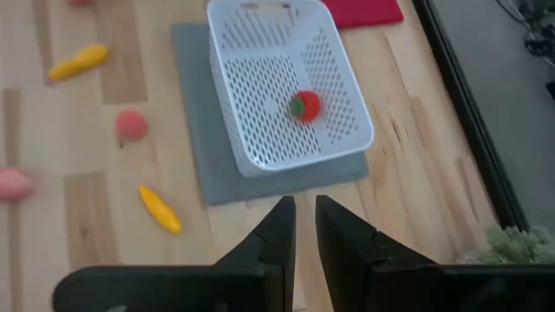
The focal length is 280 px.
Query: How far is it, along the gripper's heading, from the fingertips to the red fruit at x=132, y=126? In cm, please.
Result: 19.0 cm
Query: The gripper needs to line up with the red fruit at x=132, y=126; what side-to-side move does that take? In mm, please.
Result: left: 164 mm
